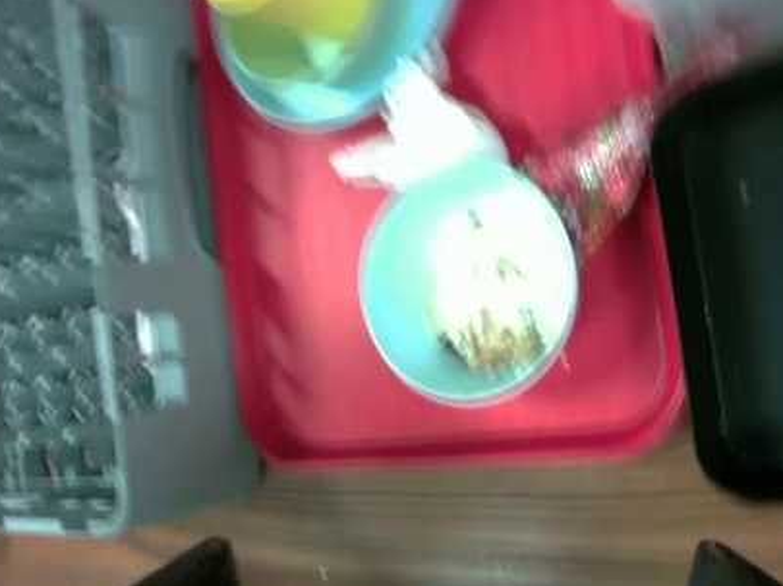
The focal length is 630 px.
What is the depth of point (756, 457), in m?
0.30
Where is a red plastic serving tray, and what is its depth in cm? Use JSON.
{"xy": [551, 57], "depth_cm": 33.6}
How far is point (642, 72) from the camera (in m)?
0.31
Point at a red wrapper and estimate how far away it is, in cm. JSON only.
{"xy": [590, 175], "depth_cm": 31.3}
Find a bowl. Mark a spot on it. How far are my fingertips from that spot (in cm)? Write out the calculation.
Where the fingertips would meet: pixel (460, 568), depth ≈ 9.5 cm
Bowl: pixel (397, 262), depth ≈ 35.2 cm
Forward = object depth − fingertip depth = 35.2 − 9.5 = 25.7 cm
Right of the fingertips ≈ -3.6 cm
Down from the fingertips ≈ -7.7 cm
Distance = √(forward² + right² + down²) = √(25.7² + (-3.6)² + (-7.7)²) = 27.1 cm
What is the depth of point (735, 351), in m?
0.30
